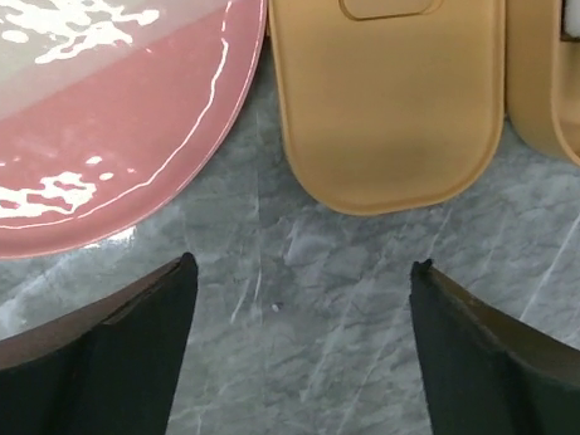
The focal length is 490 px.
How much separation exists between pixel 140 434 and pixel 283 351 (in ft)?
0.491

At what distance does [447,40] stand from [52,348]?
19.3 cm

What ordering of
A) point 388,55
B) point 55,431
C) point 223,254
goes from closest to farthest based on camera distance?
point 55,431
point 388,55
point 223,254

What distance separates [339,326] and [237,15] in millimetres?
156

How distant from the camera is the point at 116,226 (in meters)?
0.209

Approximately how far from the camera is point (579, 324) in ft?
0.924

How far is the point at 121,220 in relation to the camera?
0.686 feet

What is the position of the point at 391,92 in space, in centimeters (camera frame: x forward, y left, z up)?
(21.4, -4.5, 5.5)

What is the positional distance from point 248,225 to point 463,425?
0.497 feet

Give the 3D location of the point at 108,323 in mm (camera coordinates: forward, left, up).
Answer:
(96, 34, -20)

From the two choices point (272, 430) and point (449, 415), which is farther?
point (272, 430)

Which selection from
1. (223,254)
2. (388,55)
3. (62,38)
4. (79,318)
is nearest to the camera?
(79,318)

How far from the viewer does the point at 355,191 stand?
225 millimetres

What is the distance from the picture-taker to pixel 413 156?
225mm

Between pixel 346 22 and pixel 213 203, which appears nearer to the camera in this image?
pixel 346 22

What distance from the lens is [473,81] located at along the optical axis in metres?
0.217

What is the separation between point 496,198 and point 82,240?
0.196 m

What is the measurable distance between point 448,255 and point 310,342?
0.279 ft

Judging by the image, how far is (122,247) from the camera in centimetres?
22.5

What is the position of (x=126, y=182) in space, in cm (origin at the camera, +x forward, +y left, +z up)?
(20.8, 6.7, 1.4)

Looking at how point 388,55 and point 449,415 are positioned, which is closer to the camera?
point 449,415

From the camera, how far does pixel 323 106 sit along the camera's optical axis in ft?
0.692

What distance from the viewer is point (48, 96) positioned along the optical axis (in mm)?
194
